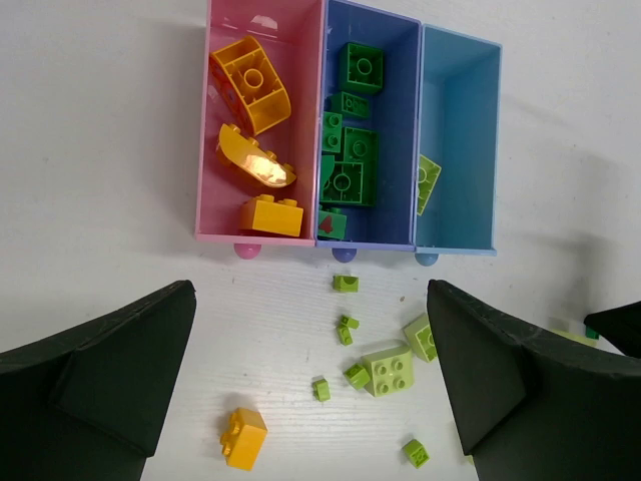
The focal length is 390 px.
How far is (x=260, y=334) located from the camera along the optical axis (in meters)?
0.317

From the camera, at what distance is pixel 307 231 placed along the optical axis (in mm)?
259

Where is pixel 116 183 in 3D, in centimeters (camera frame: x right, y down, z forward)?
(-14.9, -4.5, 28.0)

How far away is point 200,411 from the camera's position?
0.302 m

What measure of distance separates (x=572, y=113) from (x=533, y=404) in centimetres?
46.1

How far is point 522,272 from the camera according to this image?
1.341 feet

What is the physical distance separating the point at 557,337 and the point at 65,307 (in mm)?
296

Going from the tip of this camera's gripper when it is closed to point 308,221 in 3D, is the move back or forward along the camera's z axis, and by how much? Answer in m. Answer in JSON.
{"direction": "forward", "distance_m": 0.110}

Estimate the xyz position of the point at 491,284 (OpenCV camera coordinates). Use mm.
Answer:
(170, 38, 395)

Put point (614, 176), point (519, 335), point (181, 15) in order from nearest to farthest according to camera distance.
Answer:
point (519, 335) → point (181, 15) → point (614, 176)

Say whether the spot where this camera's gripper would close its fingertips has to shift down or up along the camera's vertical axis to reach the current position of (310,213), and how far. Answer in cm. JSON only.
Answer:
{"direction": "up", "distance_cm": 3.7}

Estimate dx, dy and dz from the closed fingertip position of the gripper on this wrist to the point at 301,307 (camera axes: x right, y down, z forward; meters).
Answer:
(-0.012, 0.035, 0.179)

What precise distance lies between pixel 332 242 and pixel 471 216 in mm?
139

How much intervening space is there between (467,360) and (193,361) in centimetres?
24.2

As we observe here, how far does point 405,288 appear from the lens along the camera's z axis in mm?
362

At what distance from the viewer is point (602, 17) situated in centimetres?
44.5

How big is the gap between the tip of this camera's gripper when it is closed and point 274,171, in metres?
0.153

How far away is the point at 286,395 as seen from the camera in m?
0.325

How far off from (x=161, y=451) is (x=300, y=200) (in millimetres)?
215

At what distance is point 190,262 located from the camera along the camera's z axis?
0.979 feet

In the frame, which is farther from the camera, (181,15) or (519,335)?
(181,15)

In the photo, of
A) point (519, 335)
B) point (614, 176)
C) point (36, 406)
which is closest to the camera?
point (36, 406)

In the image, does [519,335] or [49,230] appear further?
[49,230]

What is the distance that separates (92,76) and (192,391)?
24.1cm

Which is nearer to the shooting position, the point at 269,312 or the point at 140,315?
the point at 140,315

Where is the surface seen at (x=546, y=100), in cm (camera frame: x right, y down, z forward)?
(24.0, -15.6, 41.7)

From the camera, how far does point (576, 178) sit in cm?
43.4
